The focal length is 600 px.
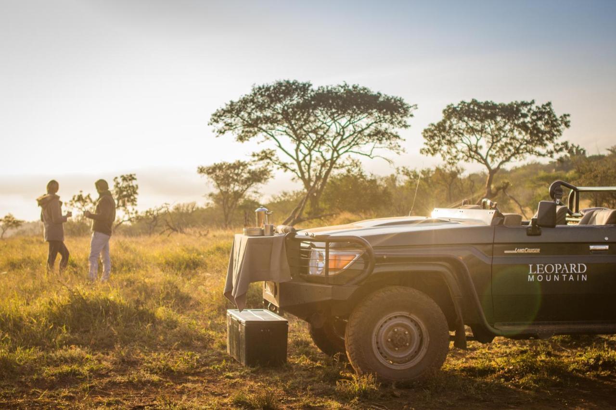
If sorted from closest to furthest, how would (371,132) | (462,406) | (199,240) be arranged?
(462,406)
(199,240)
(371,132)

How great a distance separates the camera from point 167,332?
6699 millimetres

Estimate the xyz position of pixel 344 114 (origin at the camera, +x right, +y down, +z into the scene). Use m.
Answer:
(1.70, -4.27, 28.09)

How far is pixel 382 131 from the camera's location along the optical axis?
29.0 m

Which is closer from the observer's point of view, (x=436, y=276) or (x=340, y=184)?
(x=436, y=276)

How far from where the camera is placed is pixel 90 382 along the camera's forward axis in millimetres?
5031

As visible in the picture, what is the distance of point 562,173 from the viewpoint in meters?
35.7

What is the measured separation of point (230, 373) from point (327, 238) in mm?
1642

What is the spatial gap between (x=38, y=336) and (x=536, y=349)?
204 inches

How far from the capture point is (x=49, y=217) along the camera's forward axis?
33.1ft

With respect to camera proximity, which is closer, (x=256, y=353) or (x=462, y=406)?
(x=462, y=406)

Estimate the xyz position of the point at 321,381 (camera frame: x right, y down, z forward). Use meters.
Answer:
(0.11, 1.48, 5.00)

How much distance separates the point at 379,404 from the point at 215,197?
34553mm

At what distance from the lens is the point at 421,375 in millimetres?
4609

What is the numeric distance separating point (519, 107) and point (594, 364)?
88.7ft

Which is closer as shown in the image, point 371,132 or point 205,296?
point 205,296

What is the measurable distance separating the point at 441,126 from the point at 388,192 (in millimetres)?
4649

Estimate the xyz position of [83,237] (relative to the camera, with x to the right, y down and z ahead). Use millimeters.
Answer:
(-8945, 1282, 23812)

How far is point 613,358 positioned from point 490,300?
1.93 metres

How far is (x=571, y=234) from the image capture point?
15.9 feet

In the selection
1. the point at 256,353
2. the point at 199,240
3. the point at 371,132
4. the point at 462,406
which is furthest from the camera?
the point at 371,132

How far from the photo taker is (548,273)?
479 cm

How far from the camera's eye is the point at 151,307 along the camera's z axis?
7691 mm
